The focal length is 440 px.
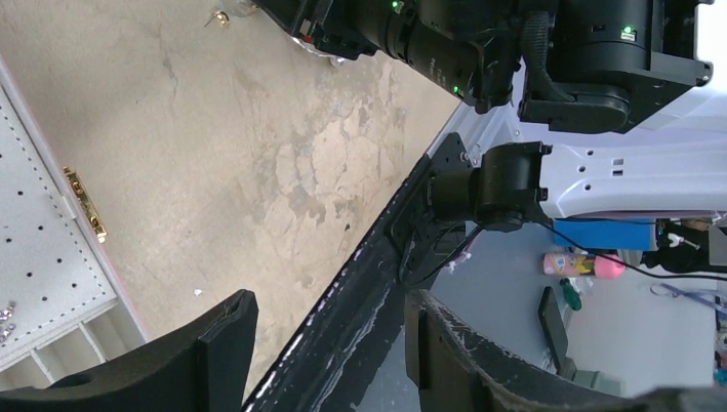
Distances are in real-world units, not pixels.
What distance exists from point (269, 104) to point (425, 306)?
0.975 ft

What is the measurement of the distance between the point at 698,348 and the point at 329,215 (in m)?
2.697

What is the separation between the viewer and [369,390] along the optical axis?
0.451 meters

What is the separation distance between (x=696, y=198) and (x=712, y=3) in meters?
0.186

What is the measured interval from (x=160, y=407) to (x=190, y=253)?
0.266m

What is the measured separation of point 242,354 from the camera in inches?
4.88

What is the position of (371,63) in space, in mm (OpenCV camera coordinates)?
(9, -155, 485)

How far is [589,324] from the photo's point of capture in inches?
98.36

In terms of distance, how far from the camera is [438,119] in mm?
587

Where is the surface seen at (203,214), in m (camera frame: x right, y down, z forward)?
(-0.120, 0.007, 0.329)

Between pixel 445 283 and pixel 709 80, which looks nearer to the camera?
pixel 709 80

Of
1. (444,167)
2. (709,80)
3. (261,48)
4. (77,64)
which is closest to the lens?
(709,80)

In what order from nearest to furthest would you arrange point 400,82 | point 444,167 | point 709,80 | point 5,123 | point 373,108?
point 5,123 → point 709,80 → point 373,108 → point 400,82 → point 444,167

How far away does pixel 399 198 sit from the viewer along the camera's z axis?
1.677 feet

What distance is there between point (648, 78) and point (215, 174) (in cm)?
28.3

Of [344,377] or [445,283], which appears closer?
[344,377]

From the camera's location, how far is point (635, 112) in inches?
9.75

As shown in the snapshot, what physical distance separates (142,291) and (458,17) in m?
0.257

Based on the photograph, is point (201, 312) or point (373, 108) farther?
point (373, 108)

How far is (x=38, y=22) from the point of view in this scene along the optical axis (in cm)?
25.6

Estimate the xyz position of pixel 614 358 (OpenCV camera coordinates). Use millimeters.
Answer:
(1325, 803, 2283)

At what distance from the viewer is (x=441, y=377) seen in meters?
0.099

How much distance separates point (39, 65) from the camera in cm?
25.5
